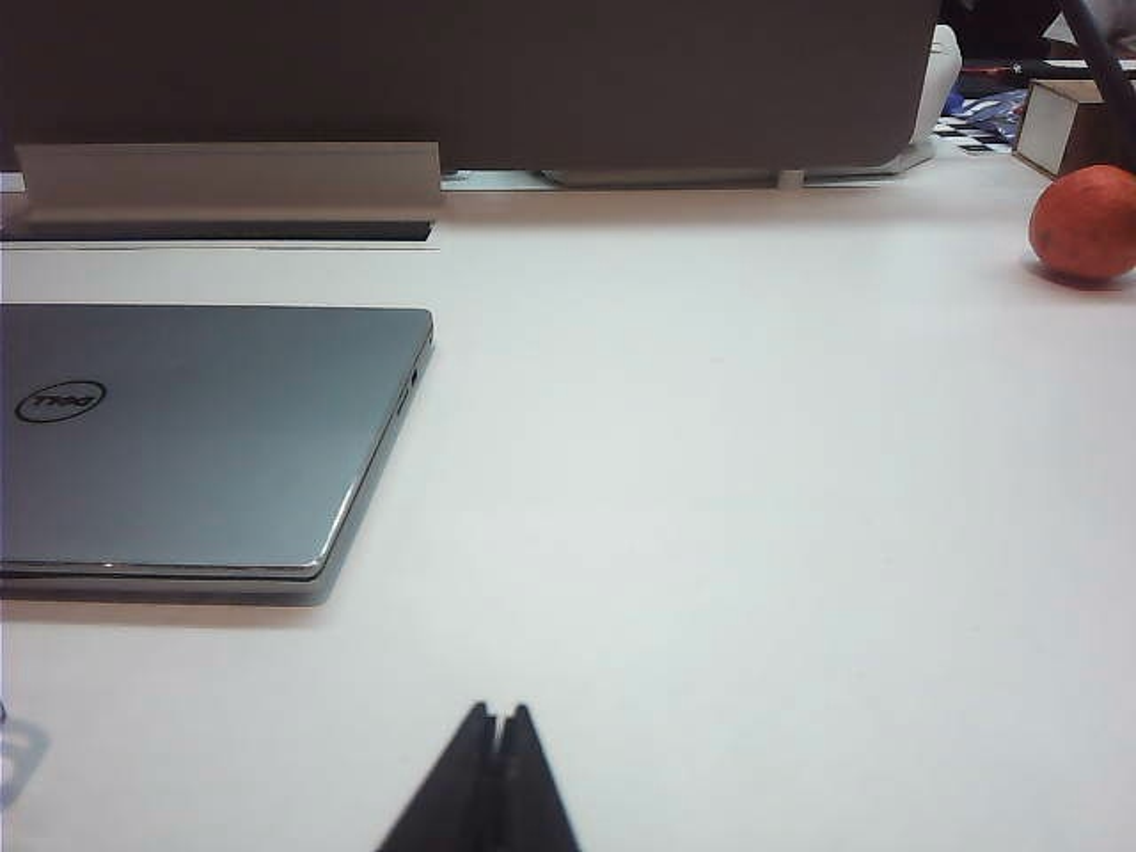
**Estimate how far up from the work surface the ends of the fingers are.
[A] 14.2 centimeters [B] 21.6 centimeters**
A

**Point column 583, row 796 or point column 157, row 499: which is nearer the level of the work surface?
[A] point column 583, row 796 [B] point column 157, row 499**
A

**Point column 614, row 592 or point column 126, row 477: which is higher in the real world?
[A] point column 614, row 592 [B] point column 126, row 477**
B

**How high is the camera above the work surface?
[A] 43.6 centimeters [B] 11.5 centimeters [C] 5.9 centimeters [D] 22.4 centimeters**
D

